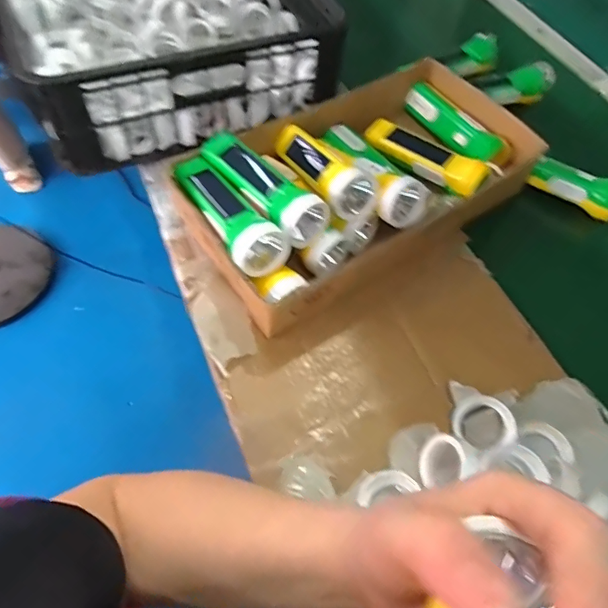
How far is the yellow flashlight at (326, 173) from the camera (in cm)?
54.5
